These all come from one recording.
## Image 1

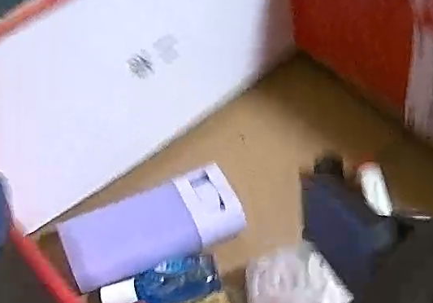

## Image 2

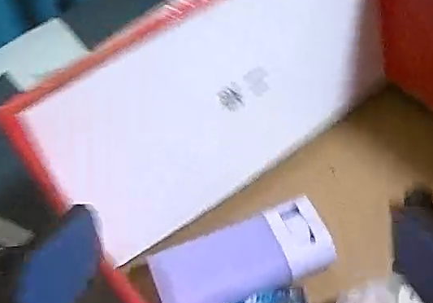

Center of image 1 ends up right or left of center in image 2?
Right.
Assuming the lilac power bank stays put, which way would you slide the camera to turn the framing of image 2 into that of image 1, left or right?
Right.
